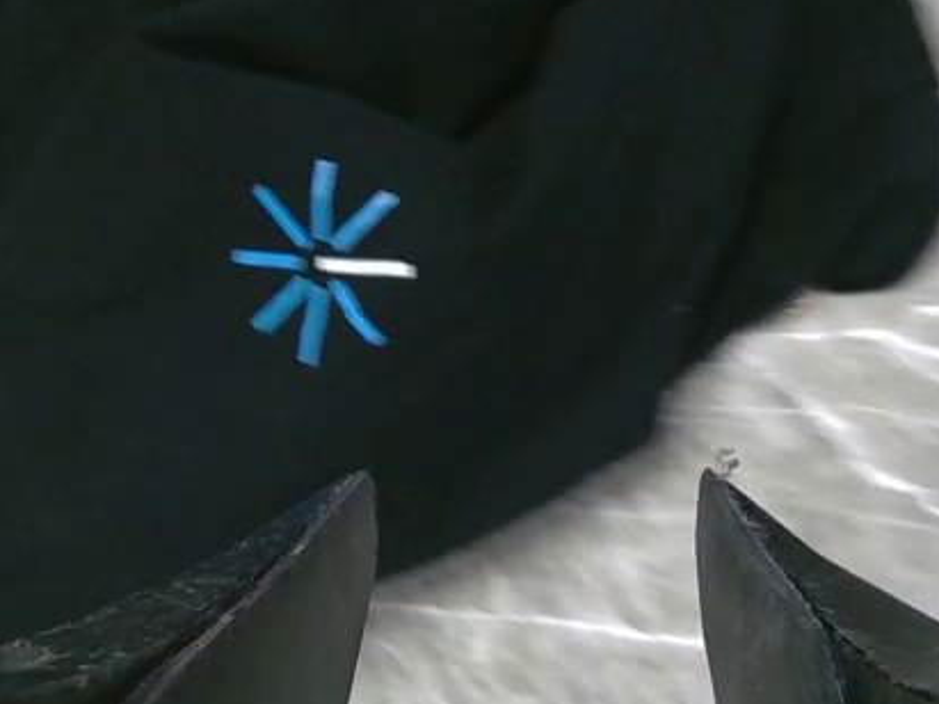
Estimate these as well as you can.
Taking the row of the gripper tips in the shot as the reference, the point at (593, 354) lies above it.
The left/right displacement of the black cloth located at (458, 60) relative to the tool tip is 1 in left.
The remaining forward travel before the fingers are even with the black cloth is 7 in.
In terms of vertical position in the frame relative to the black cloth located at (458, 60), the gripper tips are further down.
